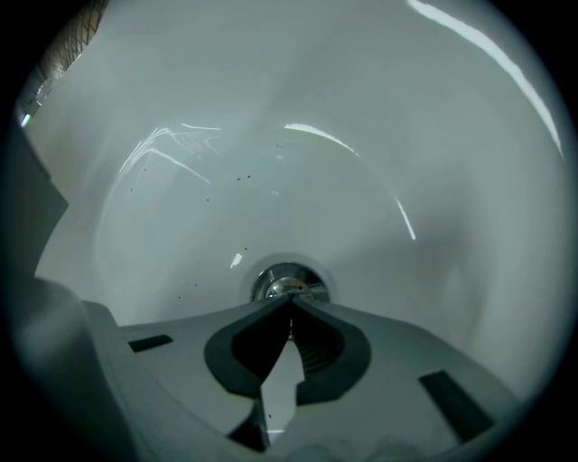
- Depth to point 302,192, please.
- Around 132 mm.
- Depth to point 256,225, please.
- Around 131 mm.
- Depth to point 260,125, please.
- Around 151 mm.
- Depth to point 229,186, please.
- Around 147 mm.
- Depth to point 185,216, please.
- Around 144 mm.
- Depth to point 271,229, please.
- Around 128 mm.
